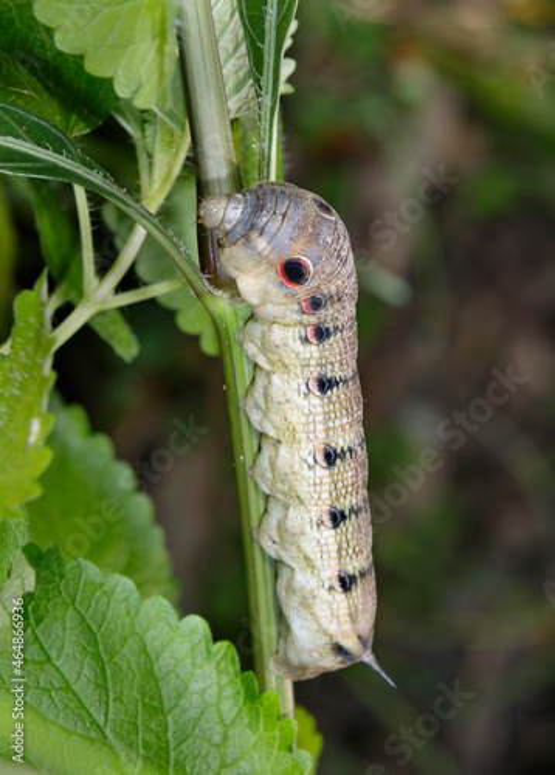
Taking its longest dimension, the caterpillar body segment measures about 2.8 inches.
Measured across, the caterpillar body segment comes to 0.6 inches.
The camera's distance to the caterpillar body segment comes out to 6.9 inches.
The estimated width of the plant stem at pixel (251, 507) is 0.1 inches.
